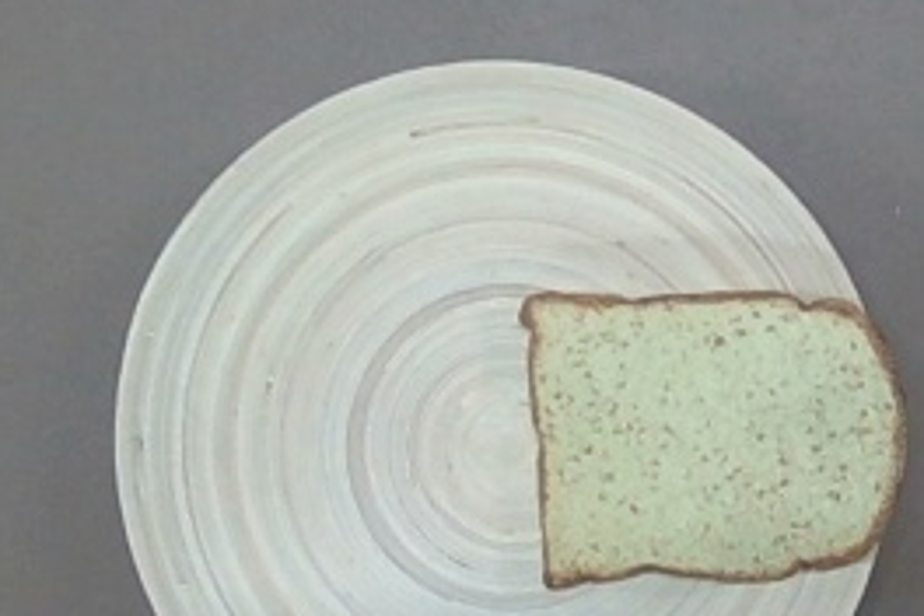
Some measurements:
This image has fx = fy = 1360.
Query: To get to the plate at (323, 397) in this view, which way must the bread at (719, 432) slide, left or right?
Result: left
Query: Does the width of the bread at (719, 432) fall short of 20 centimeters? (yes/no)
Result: yes
